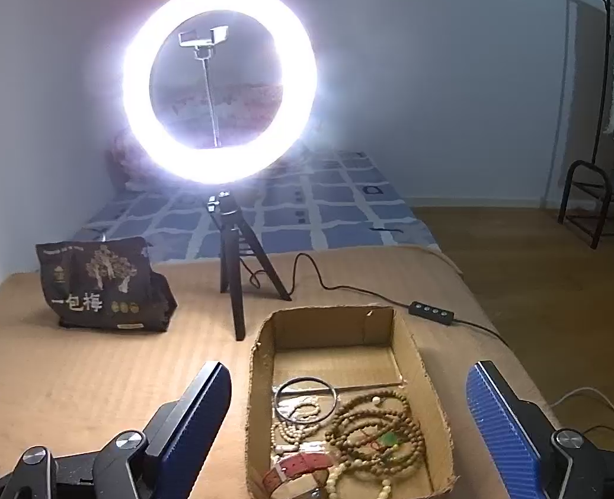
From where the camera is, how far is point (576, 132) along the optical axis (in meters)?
1.643

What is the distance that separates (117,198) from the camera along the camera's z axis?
3.970 ft

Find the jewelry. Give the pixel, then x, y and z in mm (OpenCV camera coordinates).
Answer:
(357,437), at (48, 195, 341)

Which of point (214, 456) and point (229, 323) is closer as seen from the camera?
point (214, 456)

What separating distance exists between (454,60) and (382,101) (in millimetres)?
430

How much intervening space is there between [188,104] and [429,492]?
1.240 metres

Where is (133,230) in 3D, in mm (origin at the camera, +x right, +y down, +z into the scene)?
(-476, -56, 915)

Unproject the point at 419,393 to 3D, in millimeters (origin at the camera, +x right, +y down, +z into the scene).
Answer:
(115, 150, 345)

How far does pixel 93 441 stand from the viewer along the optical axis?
0.333 meters

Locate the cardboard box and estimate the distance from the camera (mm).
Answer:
(437, 425), 296 mm

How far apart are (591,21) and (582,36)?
0.150 metres

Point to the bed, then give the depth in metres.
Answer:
(60, 396), 0.391 metres

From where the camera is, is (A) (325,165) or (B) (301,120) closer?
(B) (301,120)

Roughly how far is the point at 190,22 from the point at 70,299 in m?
0.451

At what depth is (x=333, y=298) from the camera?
58.3 centimetres

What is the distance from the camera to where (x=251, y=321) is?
0.543m

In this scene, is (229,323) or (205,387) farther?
(229,323)

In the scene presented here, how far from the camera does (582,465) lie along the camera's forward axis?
54mm

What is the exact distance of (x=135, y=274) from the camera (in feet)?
1.616

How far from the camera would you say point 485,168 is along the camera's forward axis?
69.72 inches
